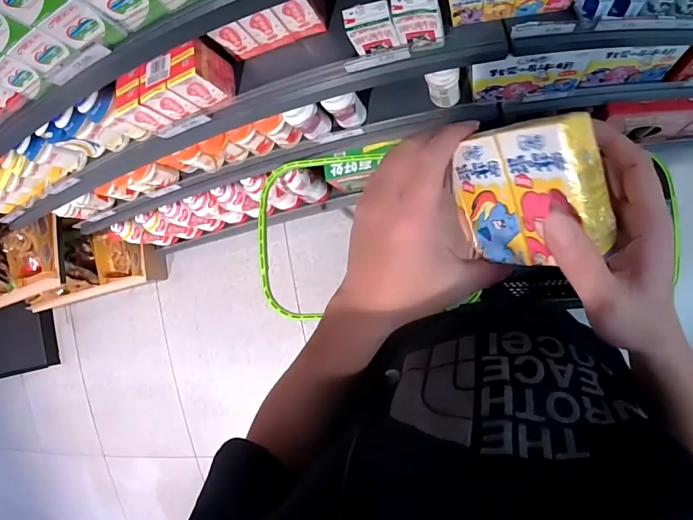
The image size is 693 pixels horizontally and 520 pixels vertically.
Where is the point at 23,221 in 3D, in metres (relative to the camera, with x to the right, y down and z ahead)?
(-0.805, -0.108, 0.901)

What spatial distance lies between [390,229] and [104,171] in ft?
2.443

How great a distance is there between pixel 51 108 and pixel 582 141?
0.714 m

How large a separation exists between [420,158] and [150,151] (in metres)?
0.668

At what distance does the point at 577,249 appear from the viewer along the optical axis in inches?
8.49

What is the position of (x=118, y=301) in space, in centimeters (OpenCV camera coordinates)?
(-90.5, 14.6, 161.3)

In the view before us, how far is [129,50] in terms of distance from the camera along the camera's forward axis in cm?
48.6

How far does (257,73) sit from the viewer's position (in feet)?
2.346

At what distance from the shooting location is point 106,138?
0.734 metres

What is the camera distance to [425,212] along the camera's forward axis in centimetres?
28.1

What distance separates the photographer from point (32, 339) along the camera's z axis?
5.112ft

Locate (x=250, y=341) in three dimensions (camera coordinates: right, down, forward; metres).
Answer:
(-0.331, 0.270, 1.498)

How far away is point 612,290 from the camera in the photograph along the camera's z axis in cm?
21.5

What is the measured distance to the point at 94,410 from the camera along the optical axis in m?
1.641

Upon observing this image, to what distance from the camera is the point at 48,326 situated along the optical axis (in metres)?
1.663

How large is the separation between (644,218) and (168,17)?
51.5cm
